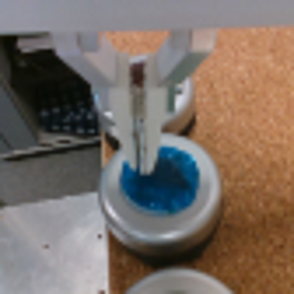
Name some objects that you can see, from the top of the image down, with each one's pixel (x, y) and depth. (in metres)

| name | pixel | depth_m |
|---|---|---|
| round silver metal container | [176, 120] | 0.235 |
| round silver metal container | [138, 229] | 0.183 |

